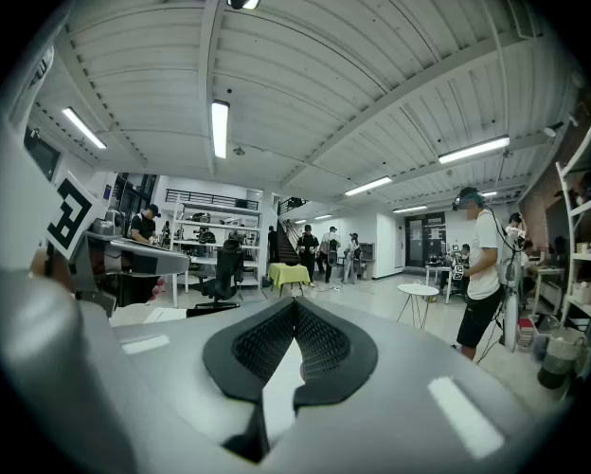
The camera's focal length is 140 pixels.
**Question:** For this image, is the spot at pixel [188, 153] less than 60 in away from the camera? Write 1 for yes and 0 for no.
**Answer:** 0

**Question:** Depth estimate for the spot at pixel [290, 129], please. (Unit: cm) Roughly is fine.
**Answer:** 189 cm.

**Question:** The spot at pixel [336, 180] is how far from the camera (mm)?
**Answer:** 3541 mm.

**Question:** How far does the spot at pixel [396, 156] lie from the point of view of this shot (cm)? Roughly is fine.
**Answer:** 216 cm.

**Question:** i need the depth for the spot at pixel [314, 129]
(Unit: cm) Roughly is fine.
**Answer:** 186 cm.

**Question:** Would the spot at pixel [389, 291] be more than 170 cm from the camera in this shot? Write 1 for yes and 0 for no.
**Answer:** 1

